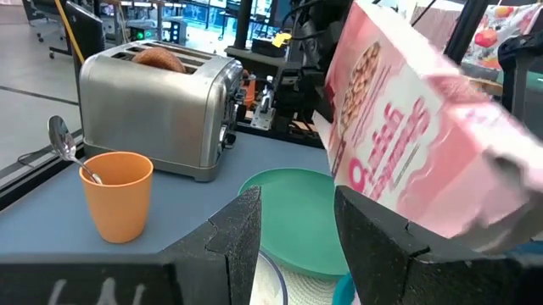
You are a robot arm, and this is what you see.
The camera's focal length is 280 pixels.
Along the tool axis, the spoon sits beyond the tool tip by 18.8 centimetres.
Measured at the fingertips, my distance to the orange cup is 28.4 centimetres.
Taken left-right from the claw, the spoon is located 24.2 centimetres left.
